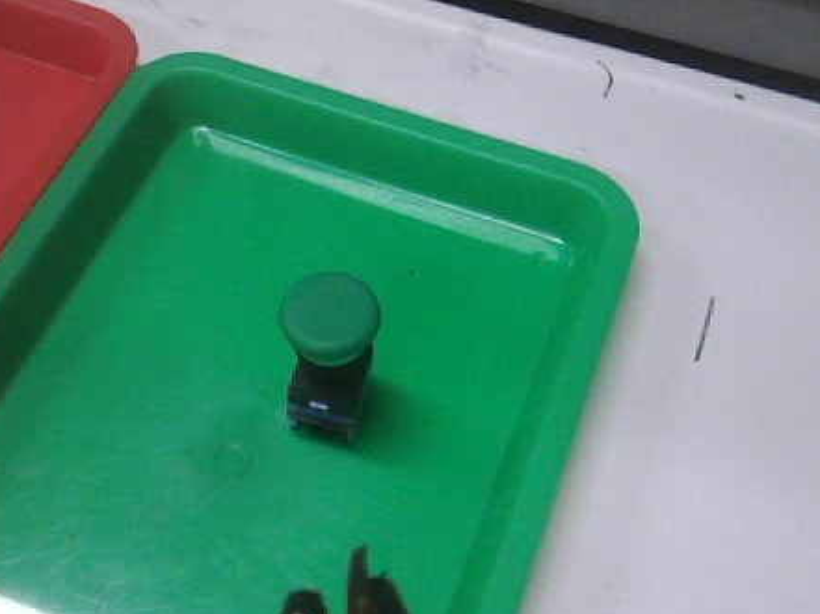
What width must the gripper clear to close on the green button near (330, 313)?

1.5 inches

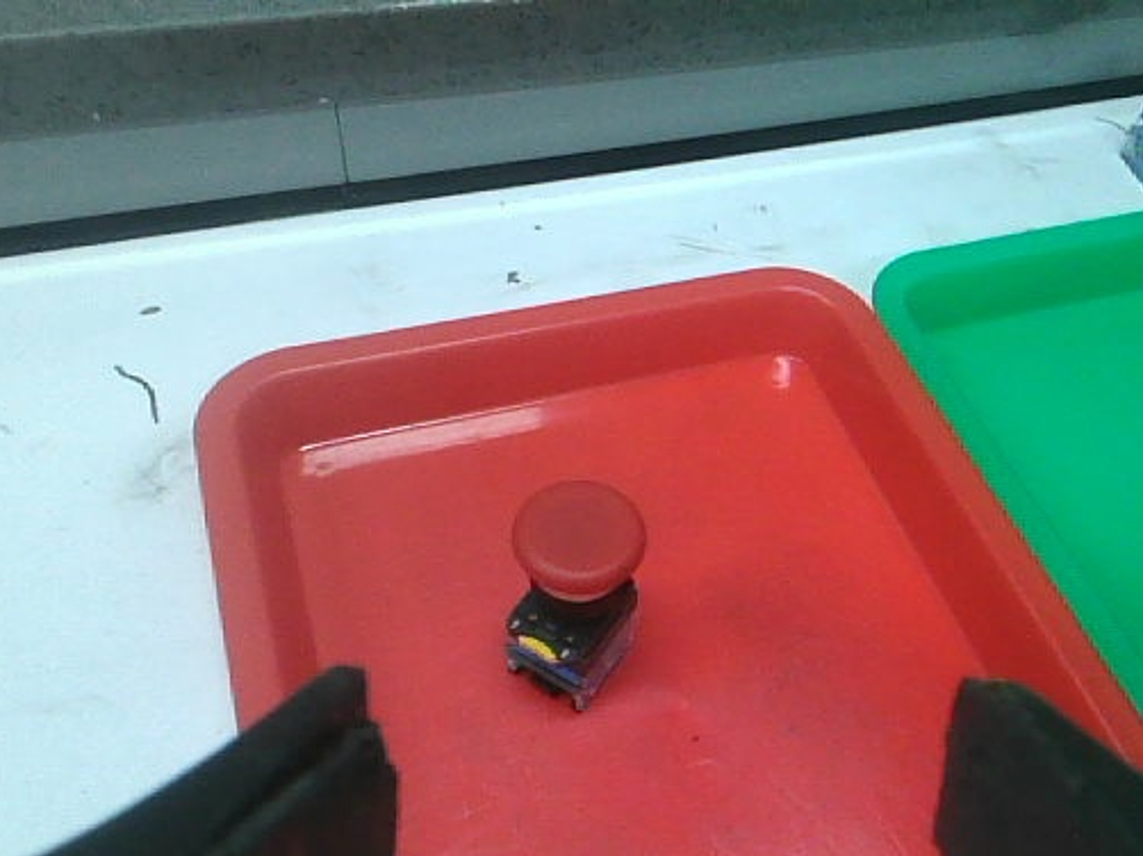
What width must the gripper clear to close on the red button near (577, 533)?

1.4 inches

